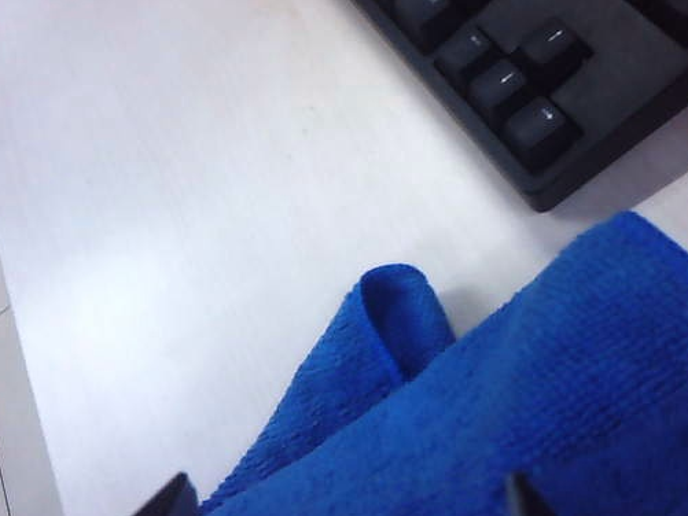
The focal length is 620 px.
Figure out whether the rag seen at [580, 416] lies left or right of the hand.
right
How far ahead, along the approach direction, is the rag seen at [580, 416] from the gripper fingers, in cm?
about 1.9 centimeters
